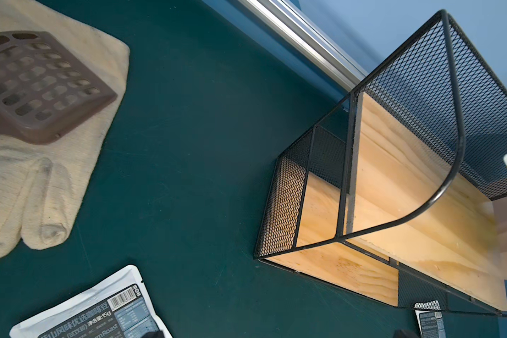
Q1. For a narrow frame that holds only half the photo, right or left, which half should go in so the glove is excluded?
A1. right

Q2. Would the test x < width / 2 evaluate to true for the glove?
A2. yes

